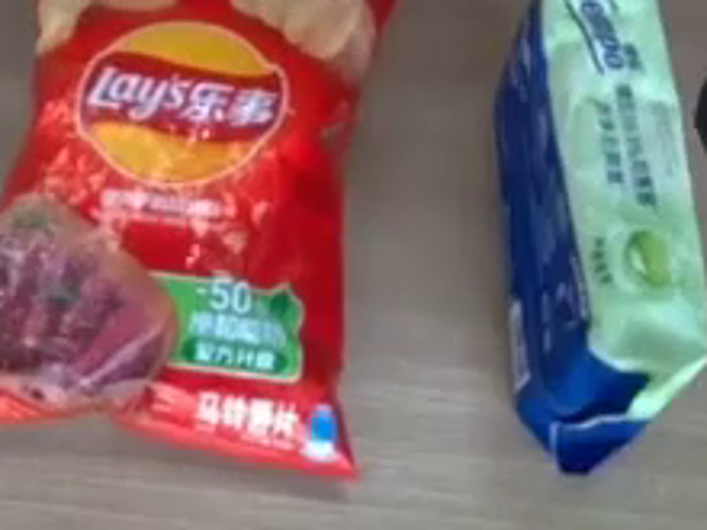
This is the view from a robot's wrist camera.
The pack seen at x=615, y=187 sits 37.5 cm from the camera.
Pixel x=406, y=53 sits 52.0 cm from the camera.
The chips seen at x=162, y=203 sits 39.6 cm from the camera.
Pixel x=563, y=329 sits 38.7 cm from the camera.
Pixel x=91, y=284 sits 38.7 cm from the camera.
